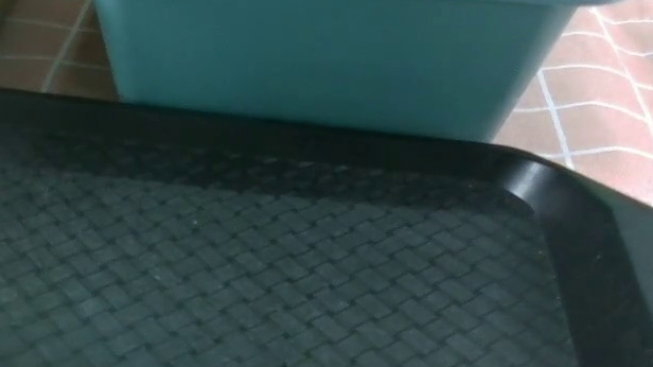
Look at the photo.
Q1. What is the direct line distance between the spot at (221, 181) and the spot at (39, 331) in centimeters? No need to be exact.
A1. approx. 11 cm

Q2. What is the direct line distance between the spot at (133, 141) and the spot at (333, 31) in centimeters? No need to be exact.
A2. approx. 10 cm

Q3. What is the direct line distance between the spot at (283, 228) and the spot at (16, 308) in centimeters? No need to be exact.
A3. approx. 10 cm

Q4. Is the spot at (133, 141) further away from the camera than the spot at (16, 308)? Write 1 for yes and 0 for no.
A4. 1

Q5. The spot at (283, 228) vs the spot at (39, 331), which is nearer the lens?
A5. the spot at (39, 331)

